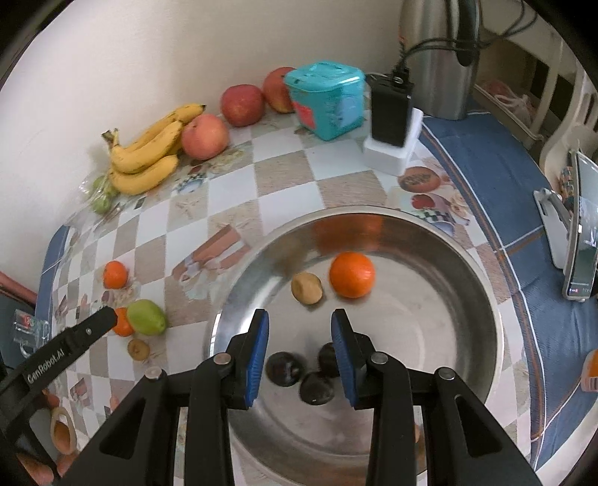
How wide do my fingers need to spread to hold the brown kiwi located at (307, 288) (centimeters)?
Around 2.5 centimeters, I'd say.
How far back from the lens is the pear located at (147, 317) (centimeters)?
Around 19.2 centimeters.
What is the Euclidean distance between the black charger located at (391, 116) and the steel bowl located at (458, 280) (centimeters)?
It comes to 15.9 centimeters.
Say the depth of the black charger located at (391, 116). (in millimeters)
Roughly 174 millimeters from the viewpoint.
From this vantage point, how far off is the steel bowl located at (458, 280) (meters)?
I'd say 0.154 meters.
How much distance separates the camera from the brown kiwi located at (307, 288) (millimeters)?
I'd say 180 millimeters.
